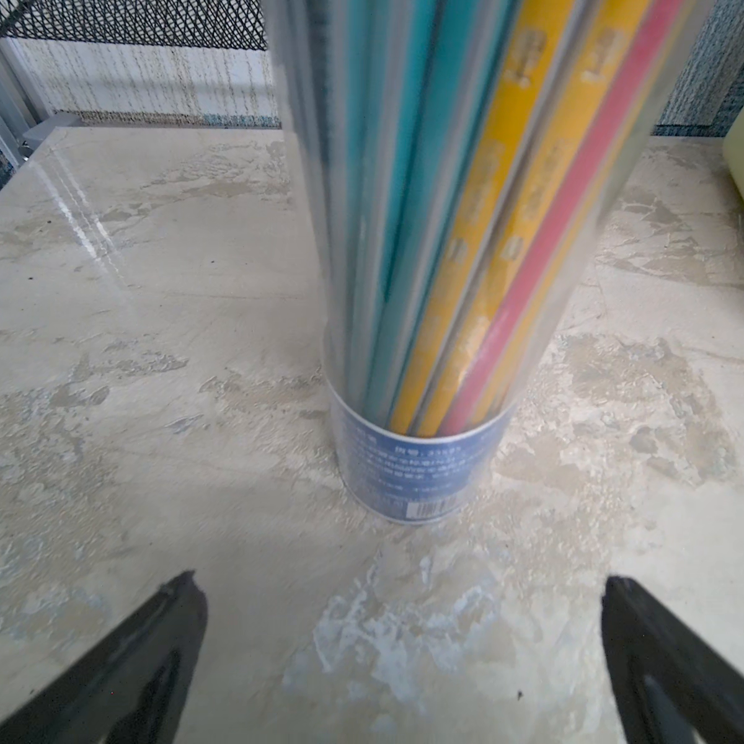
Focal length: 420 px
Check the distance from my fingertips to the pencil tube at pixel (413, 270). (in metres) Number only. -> 0.069
